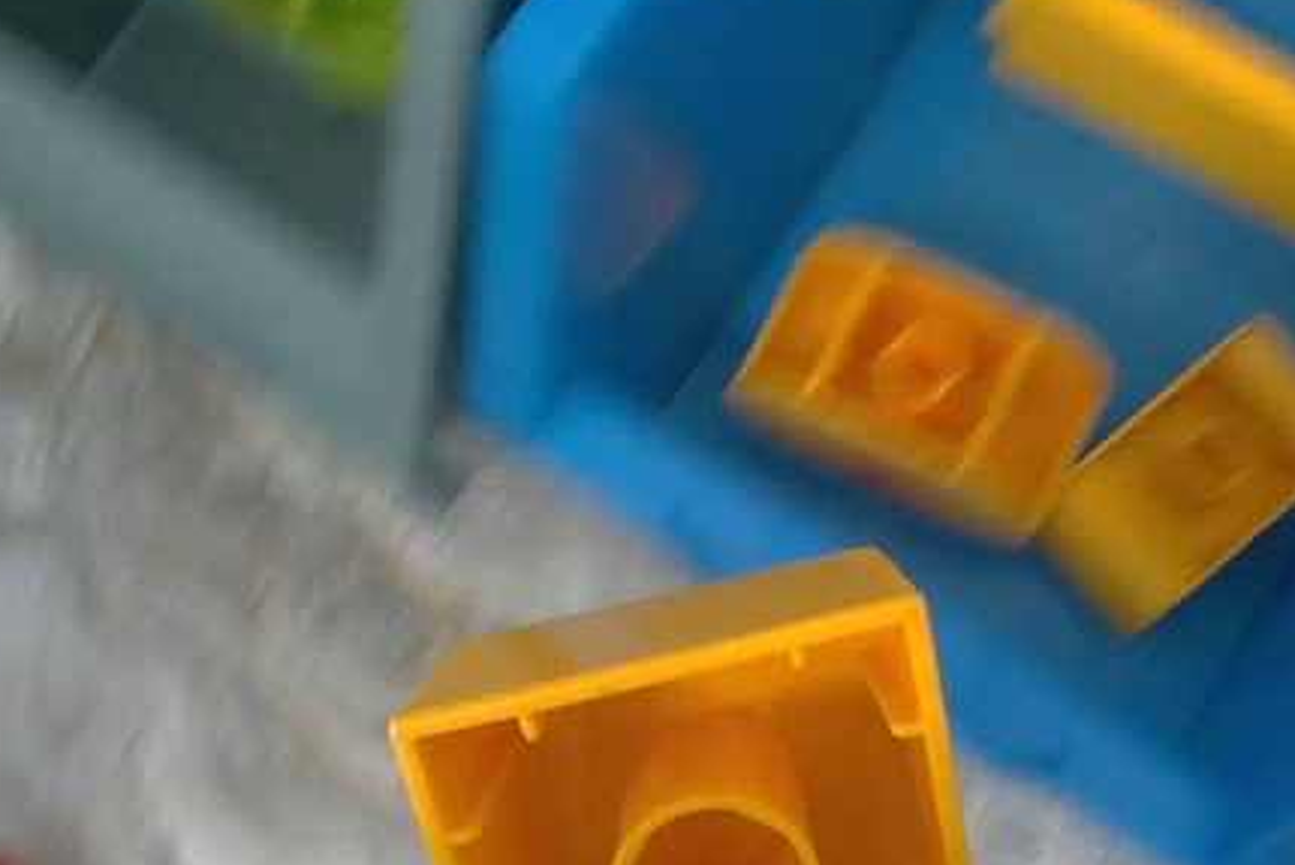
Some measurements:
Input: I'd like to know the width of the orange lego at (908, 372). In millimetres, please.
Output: 38 mm
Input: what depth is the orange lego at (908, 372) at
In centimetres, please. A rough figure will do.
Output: 21 cm
